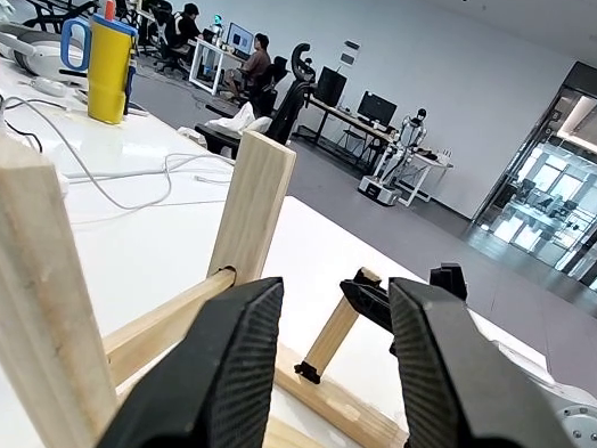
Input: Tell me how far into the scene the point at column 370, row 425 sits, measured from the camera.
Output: 12.8 in
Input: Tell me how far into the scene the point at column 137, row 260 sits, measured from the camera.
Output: 18.1 in
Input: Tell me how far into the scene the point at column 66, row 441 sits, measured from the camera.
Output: 5.9 in
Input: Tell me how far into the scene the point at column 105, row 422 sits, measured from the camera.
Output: 5.8 in
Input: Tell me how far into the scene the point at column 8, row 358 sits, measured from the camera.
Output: 5.2 in
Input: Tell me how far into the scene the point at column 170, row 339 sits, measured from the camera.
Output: 8.0 in
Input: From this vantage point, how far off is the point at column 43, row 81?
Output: 36.1 in
